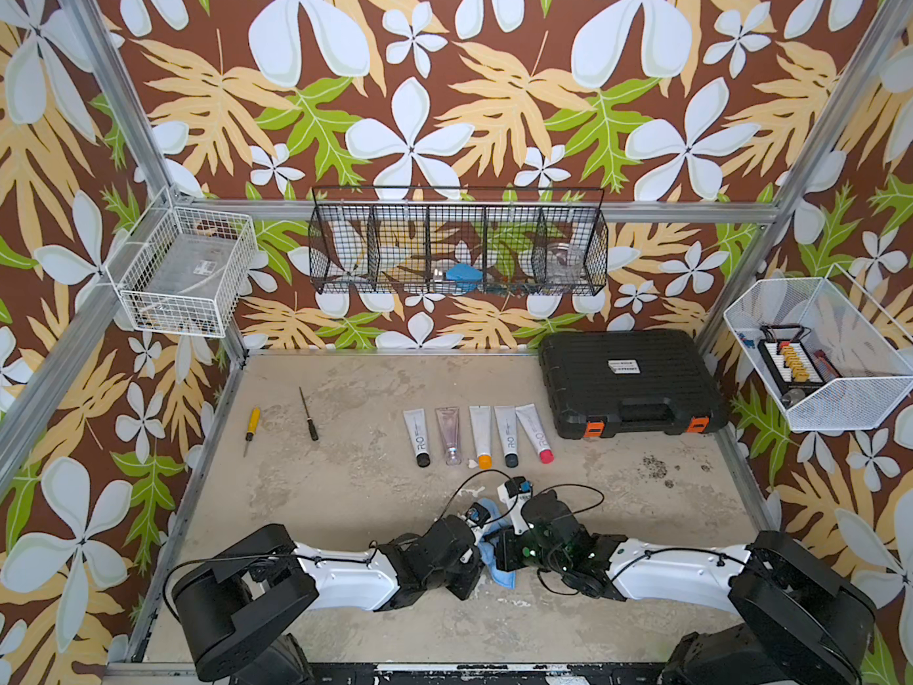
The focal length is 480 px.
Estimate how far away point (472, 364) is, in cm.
122.1
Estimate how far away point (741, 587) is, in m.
0.465
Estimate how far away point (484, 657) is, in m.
0.796
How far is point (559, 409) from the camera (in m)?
1.043
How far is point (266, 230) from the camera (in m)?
1.007
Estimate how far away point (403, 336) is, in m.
1.246
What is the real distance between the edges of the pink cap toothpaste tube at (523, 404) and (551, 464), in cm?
16.2
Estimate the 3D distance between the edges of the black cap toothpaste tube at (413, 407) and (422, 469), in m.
0.162
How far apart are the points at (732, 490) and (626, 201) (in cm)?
62.8
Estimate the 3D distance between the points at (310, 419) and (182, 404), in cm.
26.5
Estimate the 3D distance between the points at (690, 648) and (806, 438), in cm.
49.2
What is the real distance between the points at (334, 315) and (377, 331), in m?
0.114
